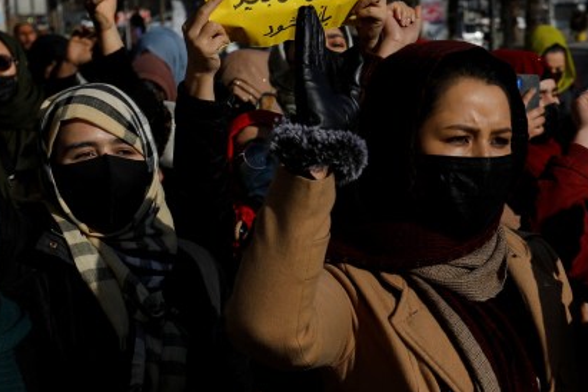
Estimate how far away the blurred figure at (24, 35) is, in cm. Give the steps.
Edges: (15, 24), (32, 45)
True size ≈ 30.3 cm
Size in pixels = √((32 − 15)² + (45 − 24)²) = 27 px
Focal length ≈ 1140 px
Distance = focal length × true size / size in pixels = 1140 × 30.3 / 27 = 1279.3 cm
